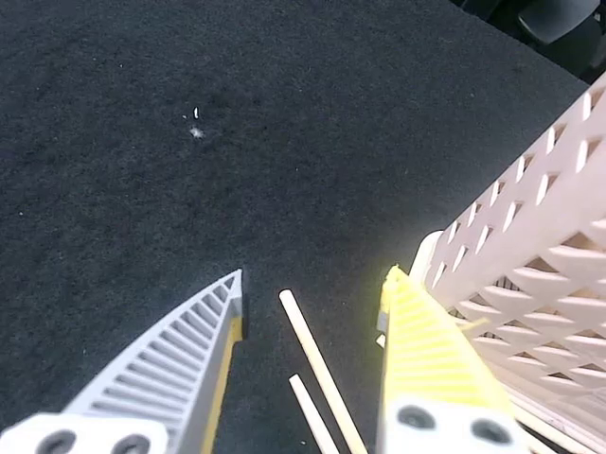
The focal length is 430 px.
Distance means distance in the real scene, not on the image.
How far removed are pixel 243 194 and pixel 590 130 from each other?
14.6cm

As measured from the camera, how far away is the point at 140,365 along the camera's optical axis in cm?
9.7

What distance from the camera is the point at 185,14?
275 millimetres

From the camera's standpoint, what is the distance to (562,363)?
15.0cm

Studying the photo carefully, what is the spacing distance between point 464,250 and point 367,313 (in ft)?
0.180

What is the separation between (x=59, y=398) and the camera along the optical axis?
154 millimetres

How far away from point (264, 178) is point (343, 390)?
0.110 meters

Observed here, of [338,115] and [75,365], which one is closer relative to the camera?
[75,365]

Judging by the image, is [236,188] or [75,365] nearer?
[75,365]

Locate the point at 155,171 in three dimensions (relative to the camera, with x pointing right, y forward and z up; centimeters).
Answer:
(-6.7, 21.2, 2.5)

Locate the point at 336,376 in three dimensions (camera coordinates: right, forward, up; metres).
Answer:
(0.019, 0.183, -0.066)

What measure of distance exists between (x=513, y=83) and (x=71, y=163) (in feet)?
1.019

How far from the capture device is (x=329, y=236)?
0.715ft

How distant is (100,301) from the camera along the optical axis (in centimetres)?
17.5

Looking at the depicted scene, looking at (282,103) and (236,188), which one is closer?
(236,188)

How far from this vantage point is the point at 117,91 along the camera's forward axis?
0.231 m

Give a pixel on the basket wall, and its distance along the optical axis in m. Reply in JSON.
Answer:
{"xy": [531, 246], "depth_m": 0.129}

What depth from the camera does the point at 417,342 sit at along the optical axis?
100mm
